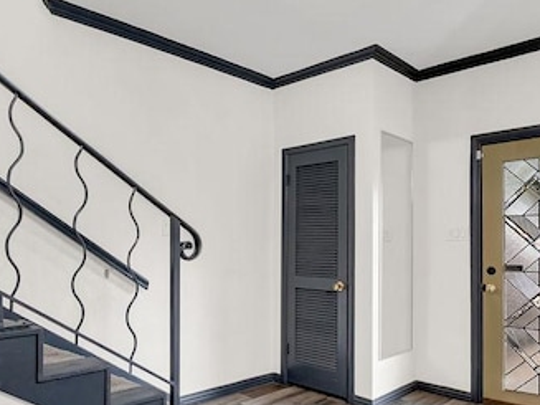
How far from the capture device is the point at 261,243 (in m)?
4.16

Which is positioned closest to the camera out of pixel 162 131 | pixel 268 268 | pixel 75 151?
pixel 75 151

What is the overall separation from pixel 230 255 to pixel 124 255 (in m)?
0.97

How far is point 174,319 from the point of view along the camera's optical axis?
2.15 m

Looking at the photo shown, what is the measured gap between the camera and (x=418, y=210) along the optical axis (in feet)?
13.5

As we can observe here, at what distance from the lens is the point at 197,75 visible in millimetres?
3699

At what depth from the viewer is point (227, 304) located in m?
3.78

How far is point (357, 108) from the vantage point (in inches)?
149

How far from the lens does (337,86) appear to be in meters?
3.91

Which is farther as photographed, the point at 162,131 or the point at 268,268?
the point at 268,268

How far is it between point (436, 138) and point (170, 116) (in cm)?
215

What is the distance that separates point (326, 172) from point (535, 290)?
1.73 meters

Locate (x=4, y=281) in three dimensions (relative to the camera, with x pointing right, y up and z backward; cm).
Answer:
(-147, -44, -250)

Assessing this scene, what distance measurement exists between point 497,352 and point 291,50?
2.74m

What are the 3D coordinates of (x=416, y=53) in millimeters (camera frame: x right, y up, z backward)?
(1096, 1107, -3850)

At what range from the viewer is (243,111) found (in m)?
4.07

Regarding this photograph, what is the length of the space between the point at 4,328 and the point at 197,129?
2339 millimetres

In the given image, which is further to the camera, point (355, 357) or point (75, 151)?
point (355, 357)

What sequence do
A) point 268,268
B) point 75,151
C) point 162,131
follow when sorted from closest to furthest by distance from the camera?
point 75,151
point 162,131
point 268,268

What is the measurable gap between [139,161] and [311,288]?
173 cm

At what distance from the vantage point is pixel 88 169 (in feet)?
9.71

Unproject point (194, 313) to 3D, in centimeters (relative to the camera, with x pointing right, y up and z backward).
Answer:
(-58, -84, -353)

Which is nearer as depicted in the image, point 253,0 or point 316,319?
point 253,0
